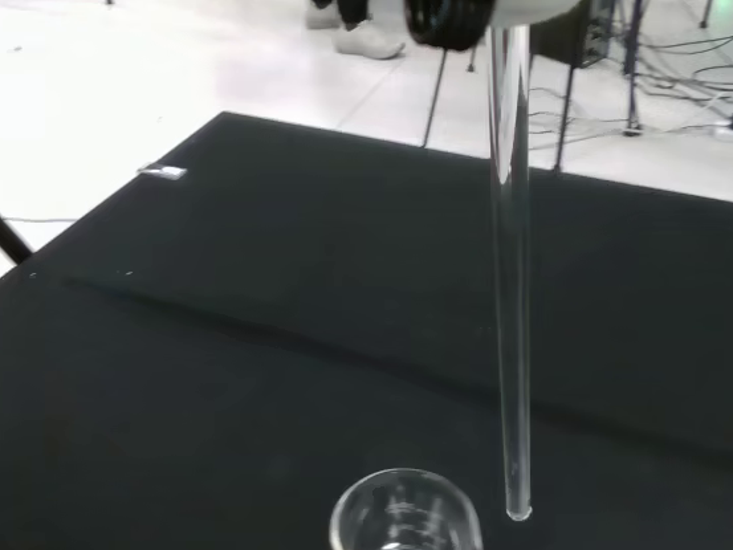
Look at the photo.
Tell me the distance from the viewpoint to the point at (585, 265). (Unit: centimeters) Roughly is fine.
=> 69 cm
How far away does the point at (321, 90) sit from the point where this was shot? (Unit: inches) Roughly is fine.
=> 105 in
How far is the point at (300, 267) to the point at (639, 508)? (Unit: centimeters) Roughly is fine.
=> 34 cm
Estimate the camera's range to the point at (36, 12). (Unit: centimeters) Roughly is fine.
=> 326 cm
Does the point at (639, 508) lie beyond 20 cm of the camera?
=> yes
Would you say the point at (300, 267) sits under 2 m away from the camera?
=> yes
